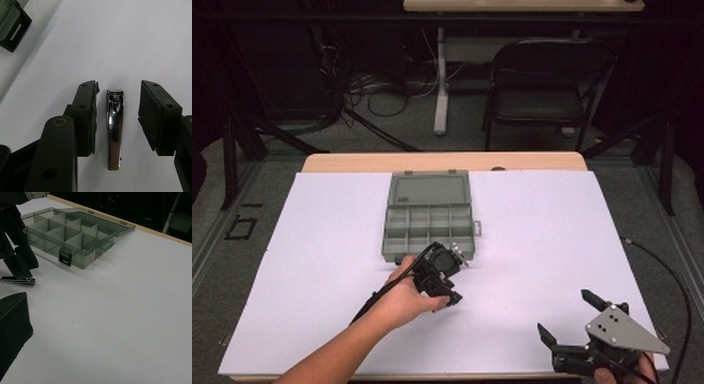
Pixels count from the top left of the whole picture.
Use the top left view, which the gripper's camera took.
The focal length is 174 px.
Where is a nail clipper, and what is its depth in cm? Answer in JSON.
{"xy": [113, 129], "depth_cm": 11.9}
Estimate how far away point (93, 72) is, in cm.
12.8
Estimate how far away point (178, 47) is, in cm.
13.7
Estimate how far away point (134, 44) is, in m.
0.13
